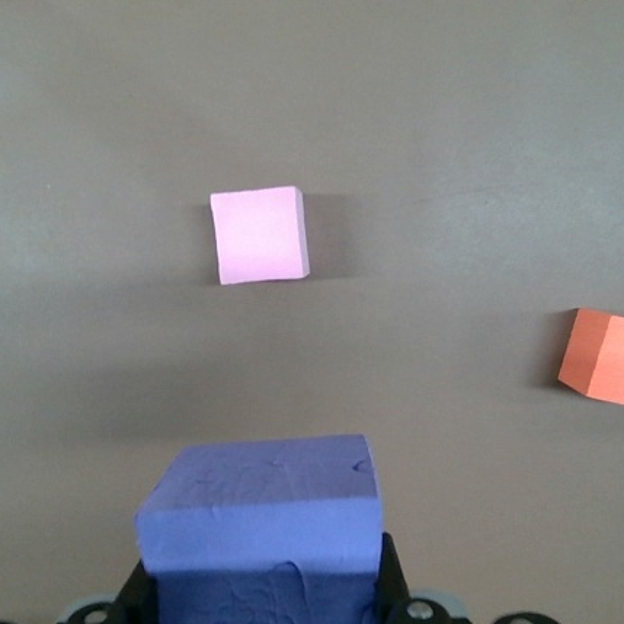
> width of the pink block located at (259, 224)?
6.0 centimeters
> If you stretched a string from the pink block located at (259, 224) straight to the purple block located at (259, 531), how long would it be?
29.0 centimeters
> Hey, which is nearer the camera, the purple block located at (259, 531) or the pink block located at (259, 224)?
the purple block
